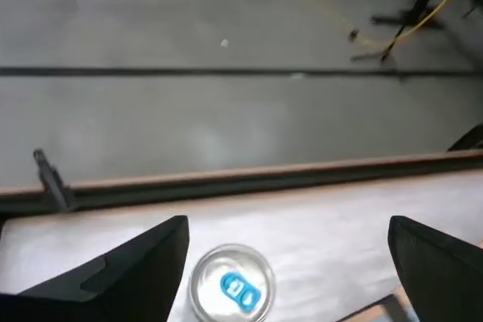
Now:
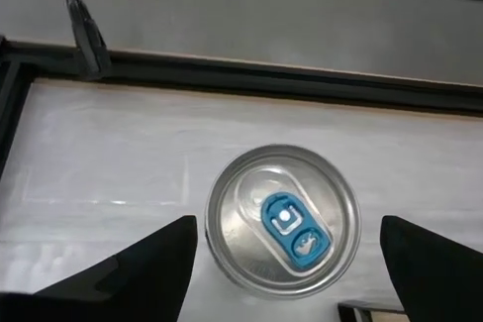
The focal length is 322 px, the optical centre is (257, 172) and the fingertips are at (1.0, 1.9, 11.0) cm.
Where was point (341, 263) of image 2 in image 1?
[269, 305]
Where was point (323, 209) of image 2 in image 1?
[255, 277]
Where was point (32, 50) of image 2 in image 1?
[5, 199]
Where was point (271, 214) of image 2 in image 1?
[226, 285]
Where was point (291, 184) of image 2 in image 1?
[235, 266]
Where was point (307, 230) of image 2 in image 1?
[247, 290]
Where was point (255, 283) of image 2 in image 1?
out of view
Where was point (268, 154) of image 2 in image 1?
[219, 251]
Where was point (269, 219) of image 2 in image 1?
[225, 288]
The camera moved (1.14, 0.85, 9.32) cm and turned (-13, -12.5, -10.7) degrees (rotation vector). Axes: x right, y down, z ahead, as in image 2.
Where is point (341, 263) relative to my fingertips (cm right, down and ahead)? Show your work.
Same point in image 1: (269, 305)
Lens distortion: small, but the shift is too small to rely on once the turn is undone
Depth by eye ≈ 10.2 cm
Right of the camera = (x - centre x) * depth / focal length = (341 - 257) * 10.2 / 322 = 2.7 cm
Down from the camera = (y - centre y) * depth / focal length = (263 - 172) * 10.2 / 322 = 2.9 cm
Offset = (right, down, depth) - fingertips = (2.7, 2.9, 10.2) - (1.0, 1.9, 11.0) = (1.7, 1.0, -0.8) cm
Between the fingers? yes
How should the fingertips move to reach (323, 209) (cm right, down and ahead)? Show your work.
Same point in image 1: (255, 277)
Lens distortion: small, but the shift is too small to rely on once the turn is undone
Depth by eye ≈ 10.7 cm
Right of the camera = (x - centre x) * depth / focal length = (323 - 257) * 10.7 / 322 = 2.2 cm
Down from the camera = (y - centre y) * depth / focal length = (209 - 172) * 10.7 / 322 = 1.2 cm
Offset = (right, down, depth) - fingertips = (2.2, 1.2, 10.7) - (1.0, 1.9, 11.0) = (1.2, -0.7, -0.3) cm
Between the fingers? yes
